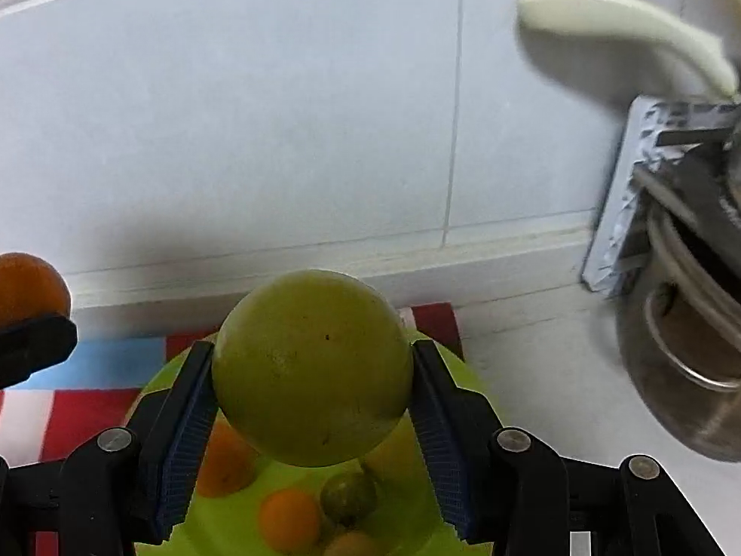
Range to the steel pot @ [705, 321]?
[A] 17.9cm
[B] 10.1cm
A
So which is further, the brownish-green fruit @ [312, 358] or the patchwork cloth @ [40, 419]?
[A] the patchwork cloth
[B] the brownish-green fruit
A
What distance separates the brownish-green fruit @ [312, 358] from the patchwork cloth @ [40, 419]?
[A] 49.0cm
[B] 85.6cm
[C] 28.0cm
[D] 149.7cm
C
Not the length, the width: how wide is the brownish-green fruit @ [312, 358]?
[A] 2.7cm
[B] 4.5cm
B
